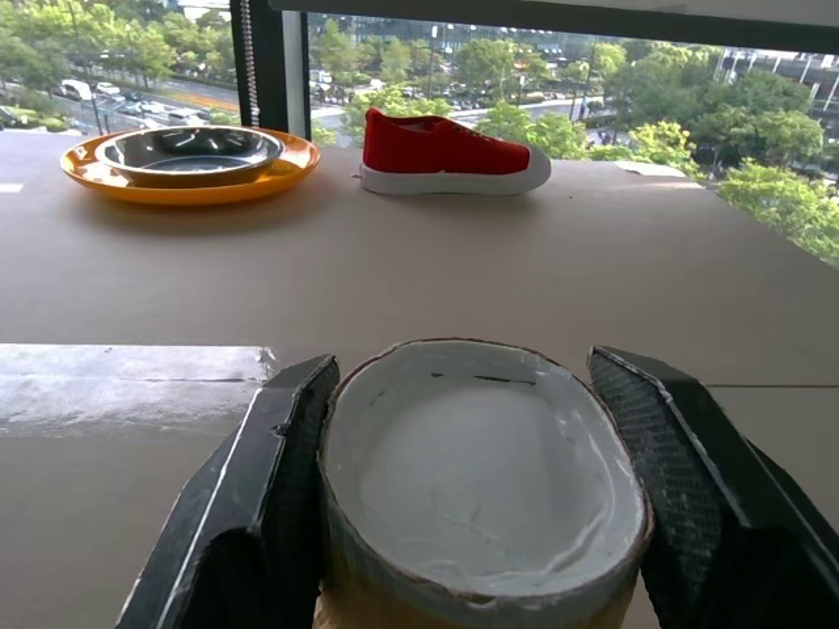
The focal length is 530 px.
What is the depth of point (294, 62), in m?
0.753
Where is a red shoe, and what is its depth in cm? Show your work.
Location: (451, 155)
Opposite edges: (364, 150), (550, 169)
Size in pixels = √((550 − 364)² + (169 − 150)²) = 187 px
True size ≈ 16.9 cm
Depth = focal length × true size ÷ size in pixels = 530 × 16.9 ÷ 187 = 47.9 cm
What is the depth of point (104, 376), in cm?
21.4
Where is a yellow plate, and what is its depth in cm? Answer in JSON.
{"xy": [192, 194], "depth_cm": 37.7}
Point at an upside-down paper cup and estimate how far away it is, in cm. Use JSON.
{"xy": [479, 478], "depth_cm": 7.7}
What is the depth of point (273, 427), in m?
0.072
